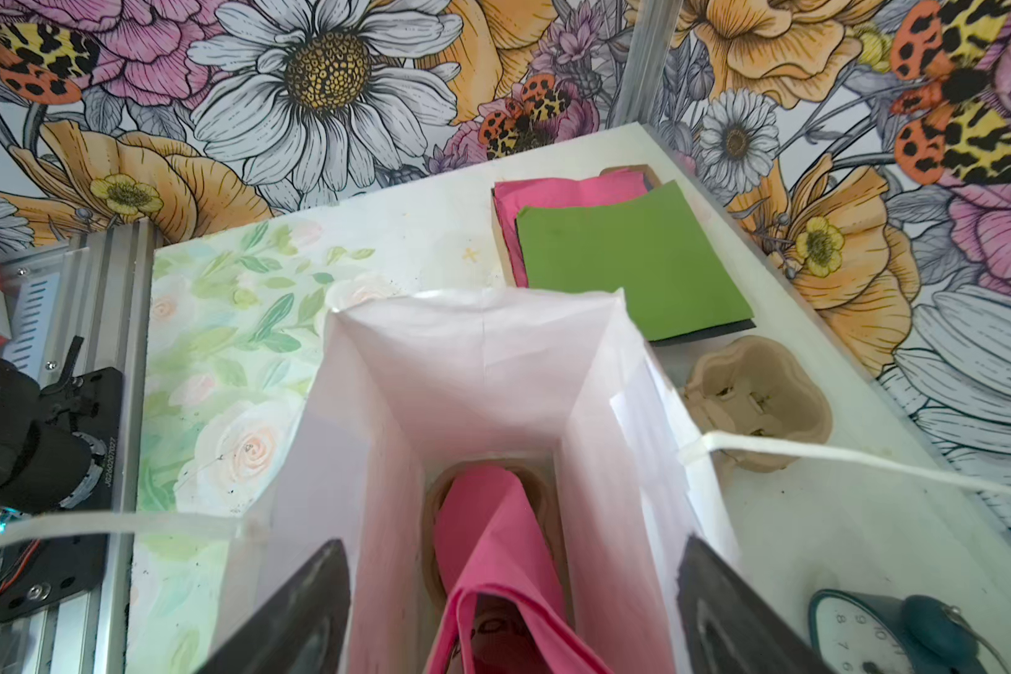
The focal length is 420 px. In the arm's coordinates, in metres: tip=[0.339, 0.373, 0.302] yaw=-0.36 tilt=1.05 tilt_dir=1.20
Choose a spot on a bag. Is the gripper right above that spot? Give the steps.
Bag: pixel (484, 382)
Where the gripper would land: (504, 604)
Offset right in the image ≈ -0.012 m
Offset up in the image ≈ 0.086 m
Image right, in the arm's axes = (cos(yaw), sin(yaw)) = (cos(-0.36), sin(-0.36)) = (0.936, -0.352)
Image up, in the arm's axes = (-sin(yaw), cos(yaw)) = (0.352, 0.936)
Move = offset right × image right + offset up × image up = -0.012 × (0.936, -0.352) + 0.086 × (0.352, 0.936) = (0.019, 0.085) m
New position = tip + move = (0.339, 0.373) + (0.019, 0.085) = (0.358, 0.458) m
Length of the move = √(0.019² + 0.085²) = 0.087 m
Lined up (within 0.02 m)? 0.087 ≥ 0.02, so no
